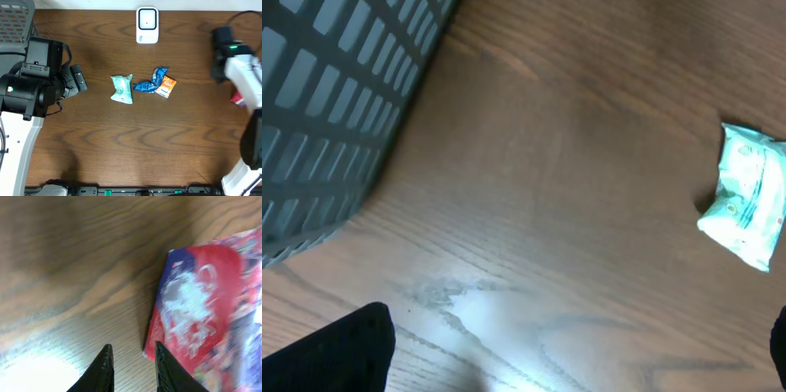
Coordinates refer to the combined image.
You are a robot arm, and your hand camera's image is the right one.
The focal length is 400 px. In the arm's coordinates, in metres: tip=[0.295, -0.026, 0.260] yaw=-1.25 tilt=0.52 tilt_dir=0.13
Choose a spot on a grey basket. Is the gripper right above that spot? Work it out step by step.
Grey basket: pixel (295, 100)
Spot straight below the gripper: (546, 236)
Error right in the image ≈ -0.121 m
Error up in the image ≈ 0.076 m
Image right, in the arm's axes = (cos(yaw), sin(yaw)) = (cos(-1.25), sin(-1.25)) = (0.315, -0.949)
Image up, in the arm's axes = (-sin(yaw), cos(yaw)) = (0.949, 0.315)
Move = error right × image right + error up × image up = -0.121 × (0.315, -0.949) + 0.076 × (0.949, 0.315) = (0.034, 0.139) m
New position = tip + move = (0.295, -0.026) + (0.034, 0.139) = (0.329, 0.113) m
Distance to move = √(0.034² + 0.139²) = 0.143 m
Lined up (within 0.02 m)? 0.143 ≥ 0.02, so no
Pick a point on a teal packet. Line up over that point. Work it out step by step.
Teal packet: pixel (751, 193)
Spot straight below the gripper: (546, 236)
Error right in the image ≈ 0.177 m
Error up in the image ≈ 0.041 m
Image right, in the arm's axes = (cos(yaw), sin(yaw)) = (cos(-1.25), sin(-1.25)) = (0.315, -0.949)
Image up, in the arm's axes = (-sin(yaw), cos(yaw)) = (0.949, 0.315)
Move = error right × image right + error up × image up = 0.177 × (0.315, -0.949) + 0.041 × (0.949, 0.315) = (0.095, -0.155) m
New position = tip + move = (0.295, -0.026) + (0.095, -0.155) = (0.390, -0.181) m
Distance to move = √(0.095² + (-0.155)²) = 0.182 m
Lined up to begin with (within 0.02 m)? 0.182 ≥ 0.02, so no
